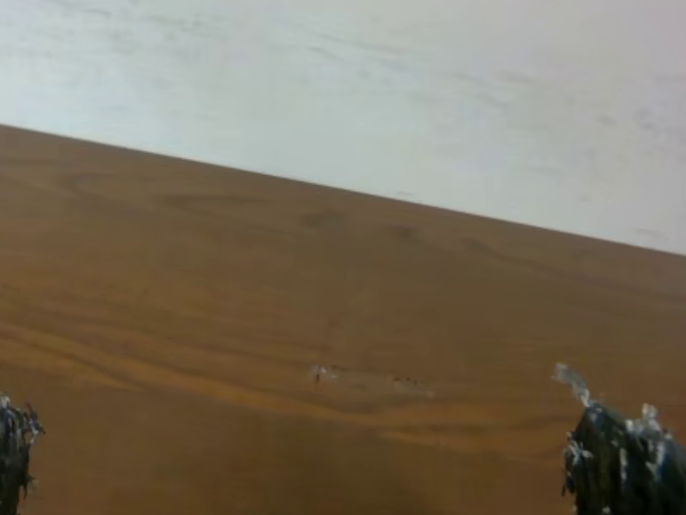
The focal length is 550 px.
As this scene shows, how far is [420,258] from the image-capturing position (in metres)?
0.527

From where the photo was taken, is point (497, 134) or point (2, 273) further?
point (497, 134)

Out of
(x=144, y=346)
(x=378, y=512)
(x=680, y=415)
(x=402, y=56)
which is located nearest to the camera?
(x=378, y=512)

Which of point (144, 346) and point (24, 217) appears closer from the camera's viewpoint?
point (144, 346)

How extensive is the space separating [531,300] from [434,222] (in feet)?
0.463

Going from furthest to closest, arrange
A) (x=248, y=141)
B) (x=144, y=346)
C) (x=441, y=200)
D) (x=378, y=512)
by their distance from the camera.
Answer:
(x=441, y=200), (x=248, y=141), (x=144, y=346), (x=378, y=512)

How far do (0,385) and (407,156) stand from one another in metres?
0.451

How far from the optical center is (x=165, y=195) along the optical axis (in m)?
0.522

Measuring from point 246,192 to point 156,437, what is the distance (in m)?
0.327

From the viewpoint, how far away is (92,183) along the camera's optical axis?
20.07 inches

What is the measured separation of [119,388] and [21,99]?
42.3 cm

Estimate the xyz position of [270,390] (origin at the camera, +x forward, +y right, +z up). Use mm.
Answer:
(336, -45, -82)

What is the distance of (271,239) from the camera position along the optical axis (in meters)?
0.496

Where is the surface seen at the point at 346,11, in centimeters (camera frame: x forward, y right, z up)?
(53.5, 0.2, 23.9)

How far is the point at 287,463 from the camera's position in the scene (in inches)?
11.56

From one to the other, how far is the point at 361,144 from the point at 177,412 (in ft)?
1.249

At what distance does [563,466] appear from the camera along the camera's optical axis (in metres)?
0.340

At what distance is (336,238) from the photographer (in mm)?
523

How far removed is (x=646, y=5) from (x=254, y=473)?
541 millimetres

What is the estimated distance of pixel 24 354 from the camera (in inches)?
12.24

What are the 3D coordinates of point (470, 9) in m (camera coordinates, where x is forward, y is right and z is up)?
(0.538, 0.120, 0.237)

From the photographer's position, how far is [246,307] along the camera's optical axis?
1.315 ft

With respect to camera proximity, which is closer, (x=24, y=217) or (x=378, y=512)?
(x=378, y=512)
